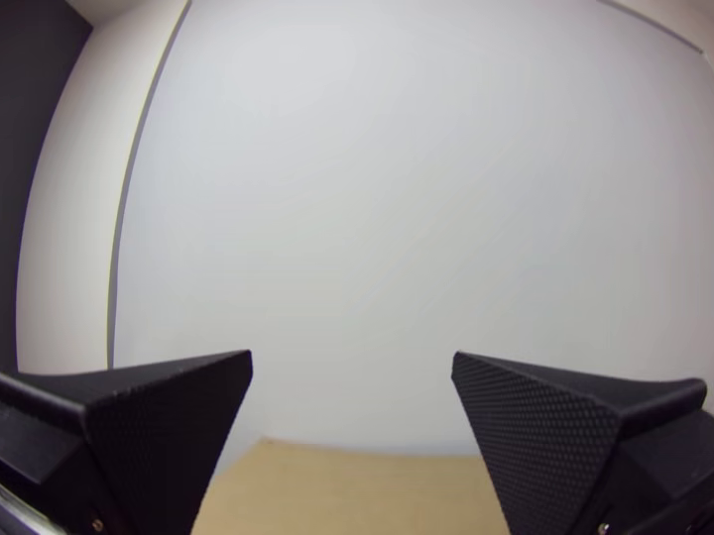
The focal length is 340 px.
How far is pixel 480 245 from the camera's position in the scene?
57.5cm

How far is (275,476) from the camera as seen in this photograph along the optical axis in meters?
0.428

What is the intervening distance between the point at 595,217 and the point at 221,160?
2.527ft

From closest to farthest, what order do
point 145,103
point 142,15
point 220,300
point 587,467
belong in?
point 587,467
point 220,300
point 145,103
point 142,15

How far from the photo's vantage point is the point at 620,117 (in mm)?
574

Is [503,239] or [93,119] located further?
[93,119]

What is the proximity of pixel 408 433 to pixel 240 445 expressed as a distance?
317 millimetres

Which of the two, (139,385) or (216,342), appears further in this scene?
(216,342)

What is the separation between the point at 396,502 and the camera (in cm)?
37.2

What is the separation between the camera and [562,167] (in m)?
0.575

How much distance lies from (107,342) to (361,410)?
1.964ft

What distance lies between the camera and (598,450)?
41 millimetres

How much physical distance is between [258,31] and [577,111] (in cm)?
78.8

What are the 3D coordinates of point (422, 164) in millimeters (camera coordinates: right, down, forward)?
(121, -188, 602)

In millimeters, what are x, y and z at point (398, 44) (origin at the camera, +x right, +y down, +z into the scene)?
(93, -499, 642)

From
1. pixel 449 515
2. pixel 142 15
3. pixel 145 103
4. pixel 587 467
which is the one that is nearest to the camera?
pixel 587 467

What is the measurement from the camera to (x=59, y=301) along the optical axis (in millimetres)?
676

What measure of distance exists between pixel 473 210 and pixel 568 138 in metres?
0.290

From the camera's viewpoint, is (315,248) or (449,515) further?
(315,248)

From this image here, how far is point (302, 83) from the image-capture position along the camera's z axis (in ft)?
2.135

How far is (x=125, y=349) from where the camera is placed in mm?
627

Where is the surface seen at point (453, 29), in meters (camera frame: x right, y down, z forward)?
(0.228, -0.559, 0.635)

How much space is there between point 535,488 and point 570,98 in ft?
2.677
